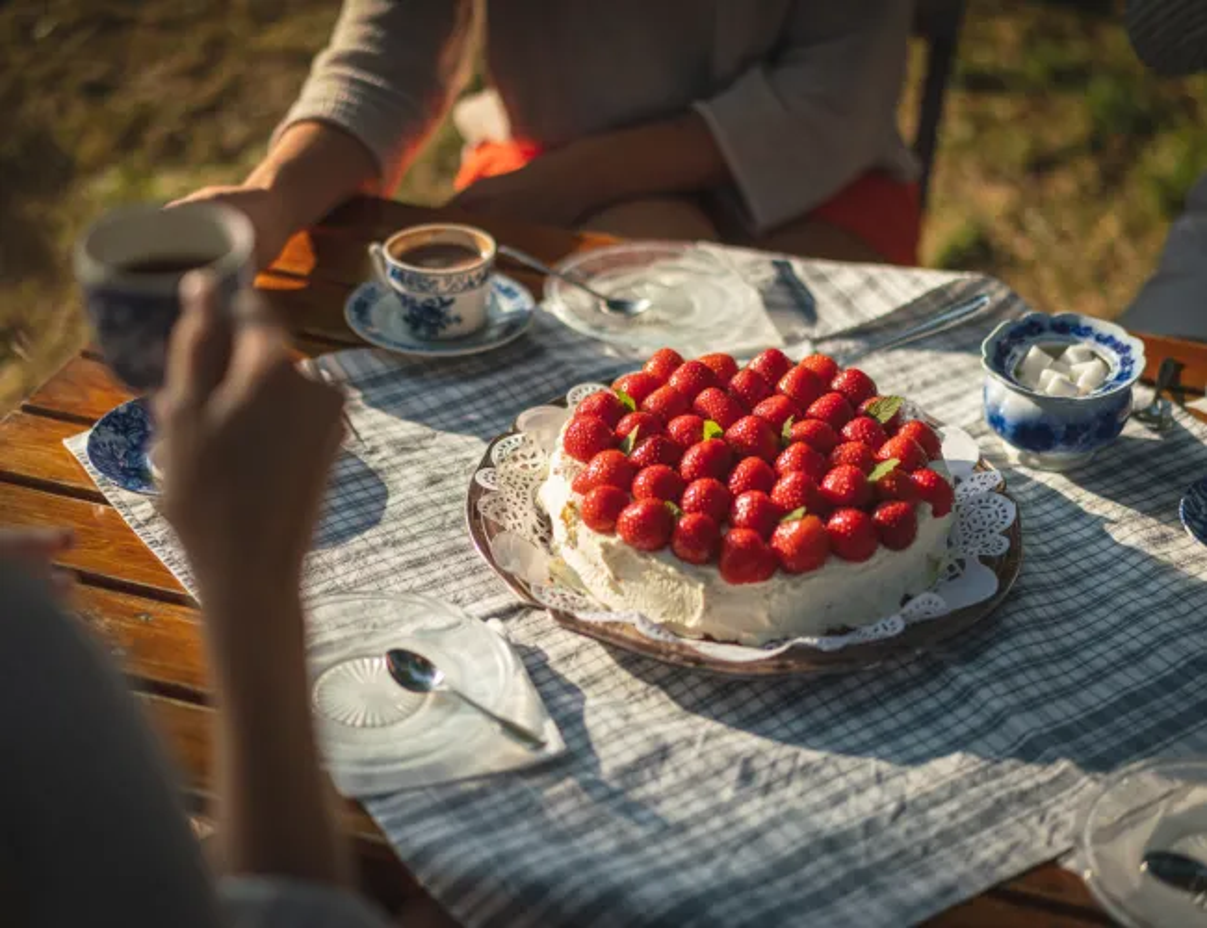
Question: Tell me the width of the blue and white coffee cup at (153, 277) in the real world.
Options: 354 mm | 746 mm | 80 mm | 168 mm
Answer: 80 mm

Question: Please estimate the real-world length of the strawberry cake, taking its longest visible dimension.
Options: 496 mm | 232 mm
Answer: 232 mm

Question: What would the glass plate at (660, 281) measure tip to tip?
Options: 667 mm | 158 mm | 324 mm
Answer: 158 mm

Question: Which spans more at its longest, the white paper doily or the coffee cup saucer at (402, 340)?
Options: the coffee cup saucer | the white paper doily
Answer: the white paper doily

